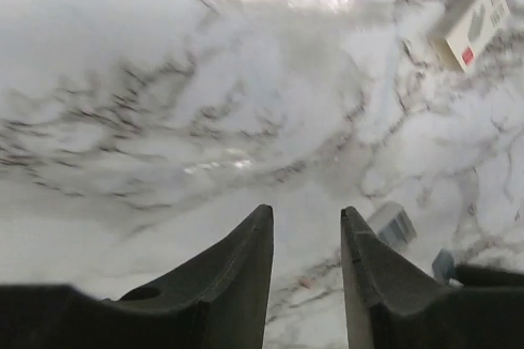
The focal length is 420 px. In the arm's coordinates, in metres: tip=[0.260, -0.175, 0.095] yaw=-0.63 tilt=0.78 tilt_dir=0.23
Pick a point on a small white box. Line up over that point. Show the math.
Small white box: pixel (463, 33)
Spot straight below the gripper: (225, 155)
Gap right in the image: about 0.151 m
Gap up in the image: about 0.059 m
Image right, in the arm's axes = (cos(yaw), sin(yaw)) = (cos(-0.63), sin(-0.63)) = (0.808, -0.589)
Image up, in the arm's axes = (-sin(yaw), cos(yaw)) = (0.589, 0.808)
Move = gap right * image right + gap up * image up = 0.151 * (0.808, -0.589) + 0.059 * (0.589, 0.808) = (0.157, -0.041) m
Target = tip + move = (0.260, -0.175) + (0.157, -0.041) = (0.417, -0.216) m
Distance to move = sqrt(0.157^2 + (-0.041)^2) = 0.162 m
Already lined up (within 0.02 m)? 0.162 >= 0.02, so no
